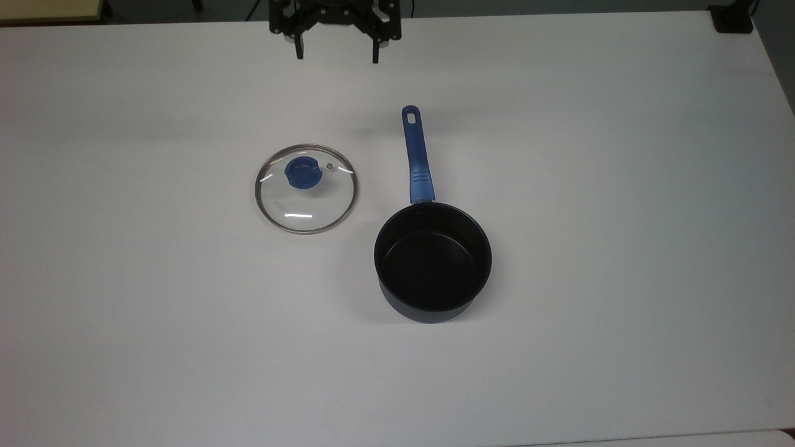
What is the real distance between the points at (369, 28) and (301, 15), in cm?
7.9
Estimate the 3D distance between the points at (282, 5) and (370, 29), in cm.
10.0
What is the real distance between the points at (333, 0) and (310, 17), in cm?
5.8
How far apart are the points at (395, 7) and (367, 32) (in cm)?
5.0
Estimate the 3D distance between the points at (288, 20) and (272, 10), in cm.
3.4
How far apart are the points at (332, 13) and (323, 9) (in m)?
0.02
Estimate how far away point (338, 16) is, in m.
0.62
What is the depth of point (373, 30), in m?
0.64
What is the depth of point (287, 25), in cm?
64.3
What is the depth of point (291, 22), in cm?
64.7
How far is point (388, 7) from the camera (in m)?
0.61
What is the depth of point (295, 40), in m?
0.66
